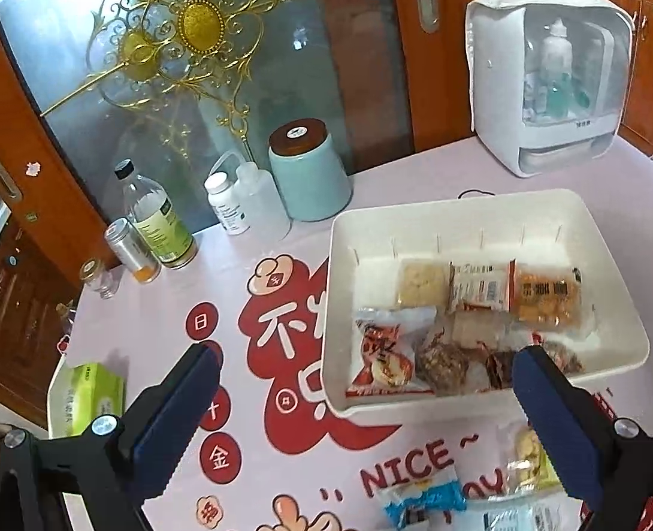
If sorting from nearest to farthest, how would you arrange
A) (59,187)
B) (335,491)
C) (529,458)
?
(529,458) → (335,491) → (59,187)

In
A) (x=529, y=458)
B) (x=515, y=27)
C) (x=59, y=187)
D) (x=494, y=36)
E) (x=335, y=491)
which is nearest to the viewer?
(x=529, y=458)

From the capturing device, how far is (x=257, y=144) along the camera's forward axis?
59.1 cm

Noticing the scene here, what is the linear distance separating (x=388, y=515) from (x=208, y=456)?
21.0 cm

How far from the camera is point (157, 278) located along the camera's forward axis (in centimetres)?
59.0

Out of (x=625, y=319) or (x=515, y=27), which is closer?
(x=625, y=319)

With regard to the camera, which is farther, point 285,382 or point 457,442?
point 285,382

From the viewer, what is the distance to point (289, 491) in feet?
1.086

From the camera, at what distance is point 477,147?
2.011 ft

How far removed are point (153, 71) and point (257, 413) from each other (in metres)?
0.499

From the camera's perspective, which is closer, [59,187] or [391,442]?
[391,442]

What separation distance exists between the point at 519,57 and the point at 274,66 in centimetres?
36.1

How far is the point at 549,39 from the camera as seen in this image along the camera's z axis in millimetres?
394

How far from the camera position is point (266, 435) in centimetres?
37.8

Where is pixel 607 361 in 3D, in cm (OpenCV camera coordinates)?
(30.5, 11.1, 31.0)

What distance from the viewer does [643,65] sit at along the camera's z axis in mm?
1170

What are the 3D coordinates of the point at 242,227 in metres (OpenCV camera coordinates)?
(-0.136, -0.061, 0.588)

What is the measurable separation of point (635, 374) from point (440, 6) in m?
0.602

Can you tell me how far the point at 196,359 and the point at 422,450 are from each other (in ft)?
1.012

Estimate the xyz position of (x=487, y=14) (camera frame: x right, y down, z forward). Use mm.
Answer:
(216, -346, 386)

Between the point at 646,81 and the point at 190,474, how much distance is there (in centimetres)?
234.2

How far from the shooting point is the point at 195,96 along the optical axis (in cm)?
50.7

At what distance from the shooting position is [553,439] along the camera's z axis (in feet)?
0.239
